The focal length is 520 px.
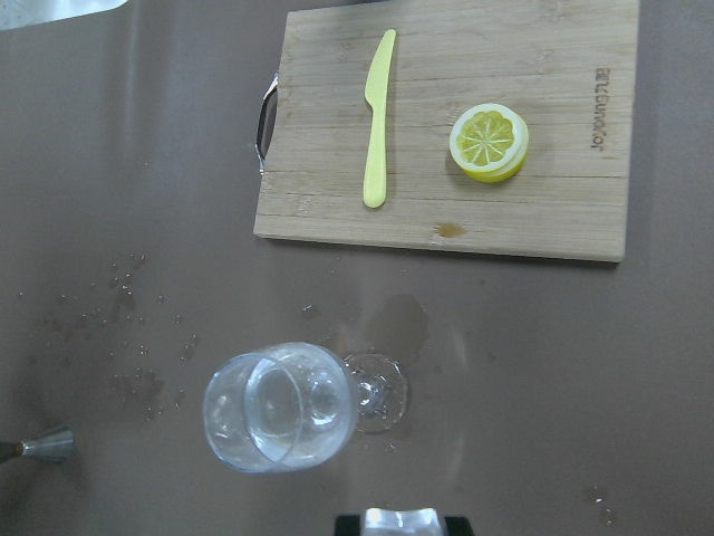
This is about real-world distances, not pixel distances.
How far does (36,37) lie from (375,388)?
26.67 inches

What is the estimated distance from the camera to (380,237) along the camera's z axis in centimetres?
46.0

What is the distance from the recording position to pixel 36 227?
2.123 feet

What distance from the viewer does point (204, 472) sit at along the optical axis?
19.81 inches

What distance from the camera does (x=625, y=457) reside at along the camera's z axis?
379mm

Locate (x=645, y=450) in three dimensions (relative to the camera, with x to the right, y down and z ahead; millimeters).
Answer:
(209, 134, 375)

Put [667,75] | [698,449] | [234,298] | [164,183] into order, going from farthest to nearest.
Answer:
[164,183] > [234,298] > [667,75] > [698,449]

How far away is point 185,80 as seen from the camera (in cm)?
59.7

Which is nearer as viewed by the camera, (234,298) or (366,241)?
(366,241)

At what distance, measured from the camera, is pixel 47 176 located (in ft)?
2.148

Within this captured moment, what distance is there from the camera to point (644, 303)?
15.41 inches

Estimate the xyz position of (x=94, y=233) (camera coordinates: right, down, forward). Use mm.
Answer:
(-312, -38, 610)

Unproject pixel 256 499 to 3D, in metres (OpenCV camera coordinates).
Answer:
(-0.095, 0.217, 0.479)

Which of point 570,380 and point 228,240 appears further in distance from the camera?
point 228,240

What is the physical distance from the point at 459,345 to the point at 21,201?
588 mm

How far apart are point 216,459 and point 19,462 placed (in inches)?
10.68

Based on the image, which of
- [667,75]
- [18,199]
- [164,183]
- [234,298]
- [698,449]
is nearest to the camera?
[698,449]

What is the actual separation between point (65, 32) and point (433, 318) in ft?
2.071

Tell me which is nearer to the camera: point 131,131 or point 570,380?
point 570,380

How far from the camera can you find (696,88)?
0.402 m

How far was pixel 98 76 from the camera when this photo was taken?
65.2 centimetres

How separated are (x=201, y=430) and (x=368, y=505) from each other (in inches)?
7.27

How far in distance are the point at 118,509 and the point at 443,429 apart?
0.354 metres
